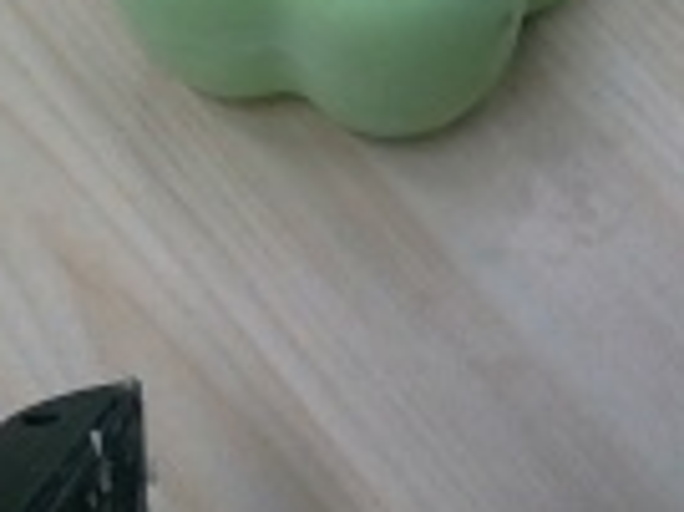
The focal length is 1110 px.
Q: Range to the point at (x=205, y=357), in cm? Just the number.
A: 14.0
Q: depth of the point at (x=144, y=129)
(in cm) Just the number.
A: 15.4
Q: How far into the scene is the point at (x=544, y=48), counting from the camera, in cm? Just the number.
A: 15.5
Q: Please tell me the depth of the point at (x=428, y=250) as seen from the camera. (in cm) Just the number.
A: 14.4
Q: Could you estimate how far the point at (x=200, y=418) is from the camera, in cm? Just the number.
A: 13.7
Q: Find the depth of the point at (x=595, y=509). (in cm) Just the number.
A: 12.9
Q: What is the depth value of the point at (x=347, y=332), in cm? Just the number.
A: 14.0
